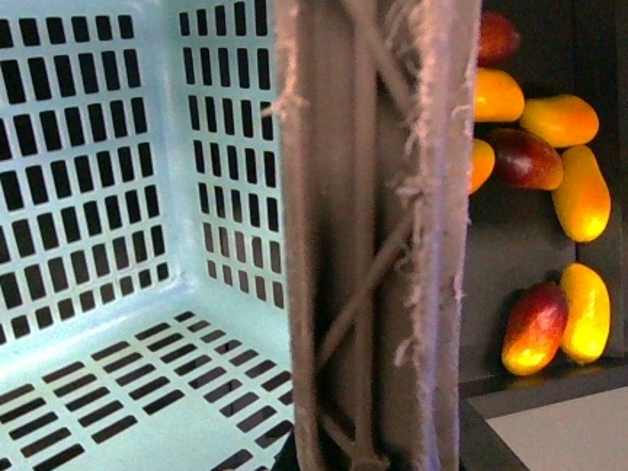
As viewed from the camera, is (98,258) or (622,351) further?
(622,351)

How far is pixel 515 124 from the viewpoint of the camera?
2.295 ft

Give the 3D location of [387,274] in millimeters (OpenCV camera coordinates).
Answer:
(9, 5, 69)

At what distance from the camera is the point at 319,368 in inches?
2.77

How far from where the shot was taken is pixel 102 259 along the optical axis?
13.30 inches

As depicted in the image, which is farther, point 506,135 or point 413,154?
point 506,135

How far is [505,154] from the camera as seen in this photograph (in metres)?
0.650

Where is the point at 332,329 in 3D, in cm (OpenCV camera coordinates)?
(0.2, 1.1, 7.0)

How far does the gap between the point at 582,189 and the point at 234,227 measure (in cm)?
50.6

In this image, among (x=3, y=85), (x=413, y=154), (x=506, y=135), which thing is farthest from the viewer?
(x=506, y=135)

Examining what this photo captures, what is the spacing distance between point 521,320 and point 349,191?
2.091 feet

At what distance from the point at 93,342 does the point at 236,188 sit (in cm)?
12.5

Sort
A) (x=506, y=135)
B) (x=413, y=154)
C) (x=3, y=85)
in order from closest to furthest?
(x=413, y=154) < (x=3, y=85) < (x=506, y=135)

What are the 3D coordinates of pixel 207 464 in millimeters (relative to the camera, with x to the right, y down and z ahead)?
(-46, 99, 247)

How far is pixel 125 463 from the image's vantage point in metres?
0.264

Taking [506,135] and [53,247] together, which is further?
[506,135]

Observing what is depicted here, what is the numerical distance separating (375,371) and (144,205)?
30.3 cm

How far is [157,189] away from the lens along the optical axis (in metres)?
0.352

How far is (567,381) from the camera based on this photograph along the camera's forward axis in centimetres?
67.5

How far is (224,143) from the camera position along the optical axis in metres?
0.325

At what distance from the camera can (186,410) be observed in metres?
0.286
